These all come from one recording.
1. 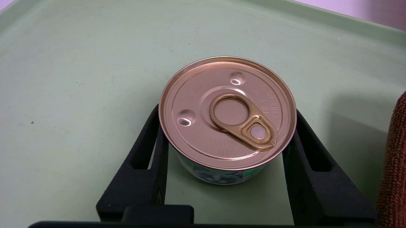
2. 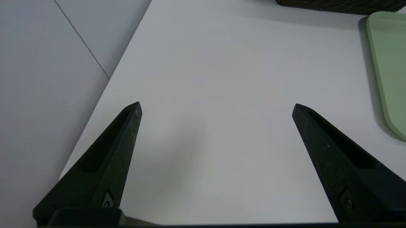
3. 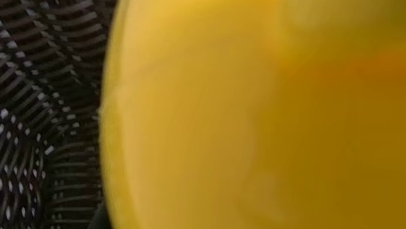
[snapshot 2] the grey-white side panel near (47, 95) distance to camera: 25 cm
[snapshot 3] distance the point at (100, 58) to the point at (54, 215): 8 cm
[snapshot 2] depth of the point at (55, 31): 24 cm
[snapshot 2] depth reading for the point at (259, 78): 34 cm
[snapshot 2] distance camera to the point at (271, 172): 27 cm
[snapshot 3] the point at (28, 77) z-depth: 20 cm
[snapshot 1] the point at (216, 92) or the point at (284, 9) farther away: The point at (284, 9)
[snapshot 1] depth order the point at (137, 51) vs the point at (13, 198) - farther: The point at (137, 51)
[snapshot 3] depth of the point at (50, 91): 21 cm
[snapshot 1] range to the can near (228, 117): 10 cm
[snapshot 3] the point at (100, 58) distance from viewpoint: 19 cm
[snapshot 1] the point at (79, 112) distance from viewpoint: 14 cm
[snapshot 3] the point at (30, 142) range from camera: 22 cm
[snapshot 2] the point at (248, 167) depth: 27 cm
